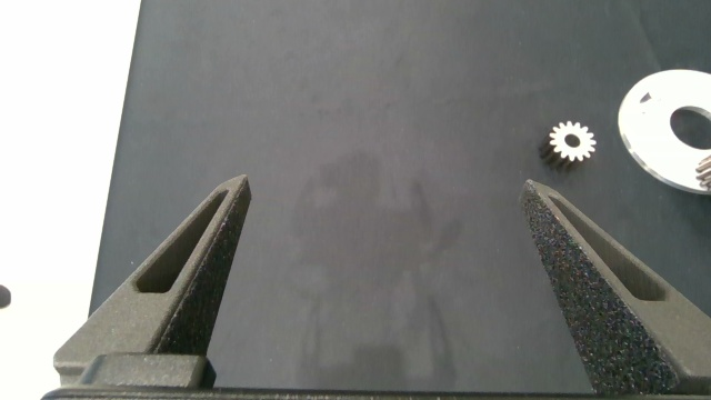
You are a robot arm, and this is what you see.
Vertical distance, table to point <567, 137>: 0.02 m
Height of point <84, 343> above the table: 0.27 m
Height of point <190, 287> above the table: 0.26 m
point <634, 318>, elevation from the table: 0.26 m
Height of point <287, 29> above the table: 0.00 m
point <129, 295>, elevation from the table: 0.26 m
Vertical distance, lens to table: 0.34 m
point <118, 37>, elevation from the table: 0.00 m
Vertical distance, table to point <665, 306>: 0.26 m
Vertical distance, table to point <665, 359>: 0.26 m
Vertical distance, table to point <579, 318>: 0.24 m
